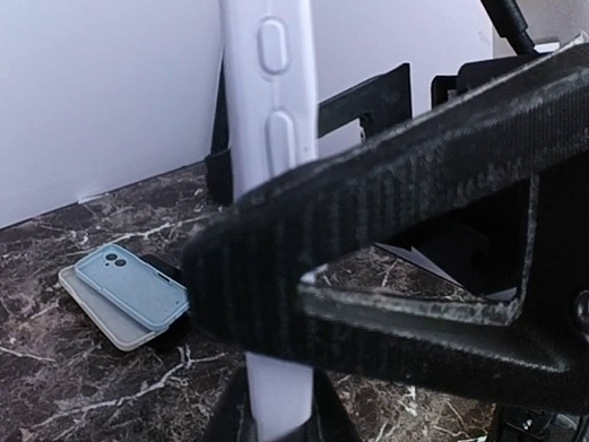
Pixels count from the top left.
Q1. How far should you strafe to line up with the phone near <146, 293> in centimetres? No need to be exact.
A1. 15 to the left

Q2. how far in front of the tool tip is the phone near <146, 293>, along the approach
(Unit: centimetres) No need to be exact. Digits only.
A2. 28

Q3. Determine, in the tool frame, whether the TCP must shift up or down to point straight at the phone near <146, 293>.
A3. down

